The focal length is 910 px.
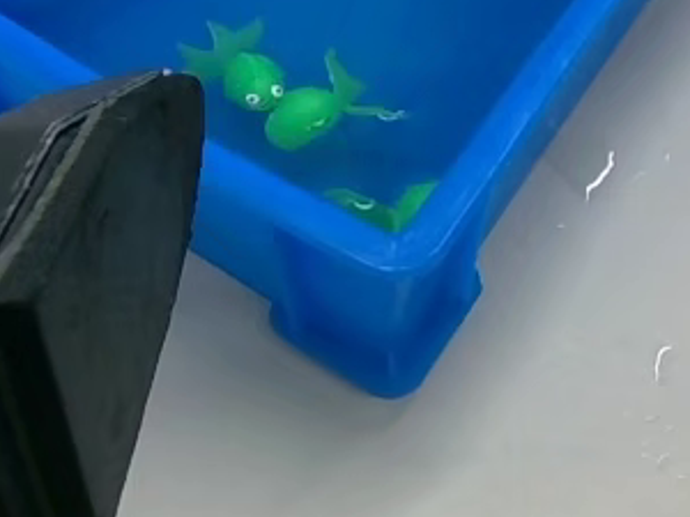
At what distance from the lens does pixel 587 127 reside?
0.795 feet

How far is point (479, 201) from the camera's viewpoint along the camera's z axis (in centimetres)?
14.6

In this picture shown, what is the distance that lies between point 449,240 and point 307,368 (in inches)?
3.26

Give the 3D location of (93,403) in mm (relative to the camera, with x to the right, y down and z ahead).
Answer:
(-18, 10, 71)

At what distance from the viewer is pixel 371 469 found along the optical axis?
7.70 inches

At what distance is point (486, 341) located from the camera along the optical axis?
0.212m

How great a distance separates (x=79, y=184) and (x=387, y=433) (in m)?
0.142

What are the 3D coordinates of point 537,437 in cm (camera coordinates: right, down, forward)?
(4.2, 3.9, 19.9)

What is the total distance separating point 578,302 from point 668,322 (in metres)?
0.022

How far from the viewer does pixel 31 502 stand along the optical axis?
6.9 centimetres

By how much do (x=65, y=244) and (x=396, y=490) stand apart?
5.53 inches

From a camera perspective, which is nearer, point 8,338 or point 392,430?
point 8,338

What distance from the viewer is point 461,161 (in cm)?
14.4

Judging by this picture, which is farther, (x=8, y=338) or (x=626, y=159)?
(x=626, y=159)

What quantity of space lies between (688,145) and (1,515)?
0.710ft

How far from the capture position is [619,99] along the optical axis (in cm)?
24.9

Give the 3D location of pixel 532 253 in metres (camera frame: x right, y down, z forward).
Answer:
(0.047, -0.001, 0.223)

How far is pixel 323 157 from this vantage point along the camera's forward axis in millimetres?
229

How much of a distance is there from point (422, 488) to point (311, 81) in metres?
0.108

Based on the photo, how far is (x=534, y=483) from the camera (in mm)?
194
